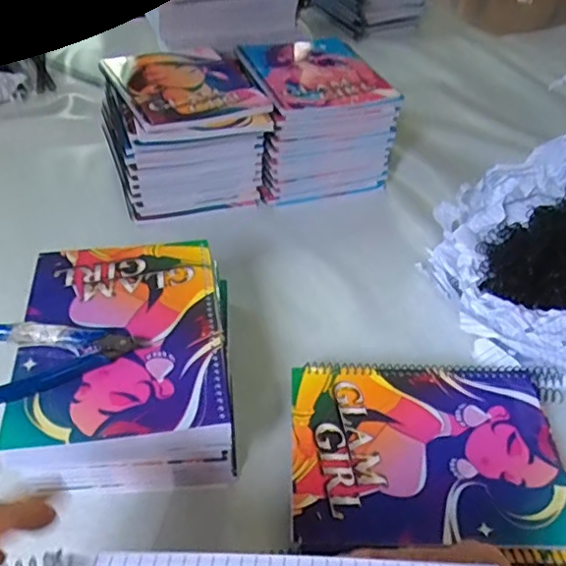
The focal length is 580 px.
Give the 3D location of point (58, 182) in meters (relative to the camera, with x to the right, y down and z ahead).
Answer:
(-0.281, -0.126, 0.726)

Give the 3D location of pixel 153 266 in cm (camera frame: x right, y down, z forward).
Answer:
(-11.0, -1.4, 49.4)

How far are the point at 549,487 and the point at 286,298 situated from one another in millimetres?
291

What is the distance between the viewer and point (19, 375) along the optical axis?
0.404 meters

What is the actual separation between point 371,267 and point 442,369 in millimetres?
177

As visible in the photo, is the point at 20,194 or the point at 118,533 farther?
the point at 20,194

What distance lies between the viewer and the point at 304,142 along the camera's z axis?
2.205ft

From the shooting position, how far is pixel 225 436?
0.390 meters

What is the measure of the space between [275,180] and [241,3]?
0.927ft

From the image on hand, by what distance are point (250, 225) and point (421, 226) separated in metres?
0.201

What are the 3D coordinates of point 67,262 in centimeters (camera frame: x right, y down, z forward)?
(-18.4, -1.7, 49.4)

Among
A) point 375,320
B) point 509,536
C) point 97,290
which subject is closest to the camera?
point 509,536

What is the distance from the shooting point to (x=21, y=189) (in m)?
0.711

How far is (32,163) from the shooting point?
754 mm

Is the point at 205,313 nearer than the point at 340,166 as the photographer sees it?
Yes

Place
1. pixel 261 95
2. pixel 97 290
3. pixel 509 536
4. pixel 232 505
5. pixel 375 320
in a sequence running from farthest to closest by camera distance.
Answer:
pixel 261 95 > pixel 375 320 > pixel 97 290 > pixel 232 505 > pixel 509 536

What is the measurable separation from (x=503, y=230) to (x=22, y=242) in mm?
513

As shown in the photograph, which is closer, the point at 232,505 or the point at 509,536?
the point at 509,536

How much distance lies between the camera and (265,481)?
437 mm

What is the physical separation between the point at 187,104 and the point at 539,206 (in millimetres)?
391

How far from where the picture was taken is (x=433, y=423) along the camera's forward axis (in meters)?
0.445

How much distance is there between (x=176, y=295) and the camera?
0.470m

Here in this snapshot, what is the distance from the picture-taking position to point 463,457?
0.424 metres
